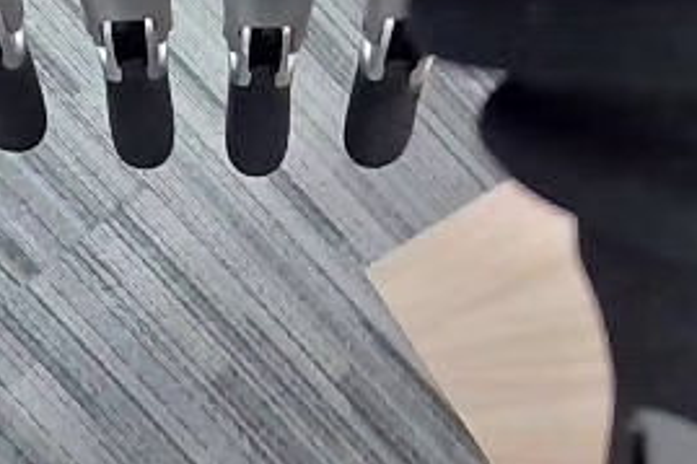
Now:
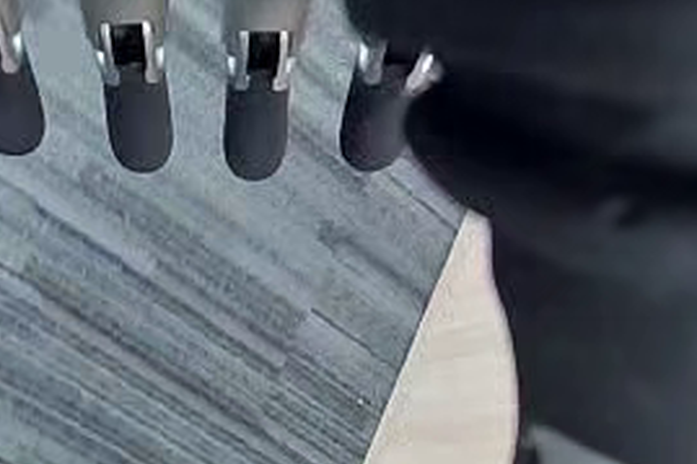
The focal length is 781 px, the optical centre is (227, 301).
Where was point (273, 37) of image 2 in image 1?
on the gripper
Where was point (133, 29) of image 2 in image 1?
on the gripper
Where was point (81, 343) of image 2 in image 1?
out of view
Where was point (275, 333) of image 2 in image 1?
out of view
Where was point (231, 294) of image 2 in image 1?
hidden
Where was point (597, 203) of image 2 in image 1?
on the gripper
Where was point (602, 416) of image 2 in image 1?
on the gripper
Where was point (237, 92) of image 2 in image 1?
on the gripper
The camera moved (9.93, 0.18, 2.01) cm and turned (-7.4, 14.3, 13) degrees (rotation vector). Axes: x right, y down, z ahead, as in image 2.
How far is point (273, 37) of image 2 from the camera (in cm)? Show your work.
Match in image 1: it moves with the camera, so can't triangulate
Estimated depth: about 14.7 cm
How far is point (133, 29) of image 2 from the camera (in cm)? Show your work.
Match in image 1: it moves with the camera, so can't triangulate
Estimated depth: about 16.4 cm
